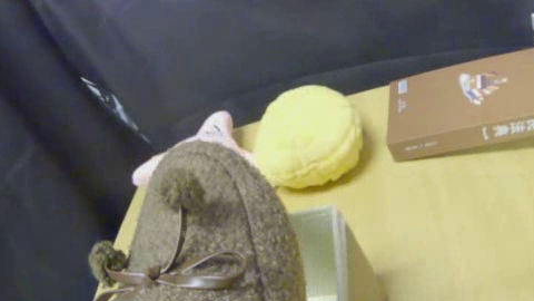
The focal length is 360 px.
**Want the brown book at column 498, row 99 farther from the image centre? Push it from which side, right or left?
[a] left
[b] right**
a

**Suppose you skip the brown book except when it is farther from the camera than the brown fuzzy shoe. Do you skip the brown book?
[a] no
[b] yes**
a

**Always grabbing the rightmost remaining item in view, which of the brown book or the brown fuzzy shoe gets picked second?
[a] the brown book
[b] the brown fuzzy shoe**
b

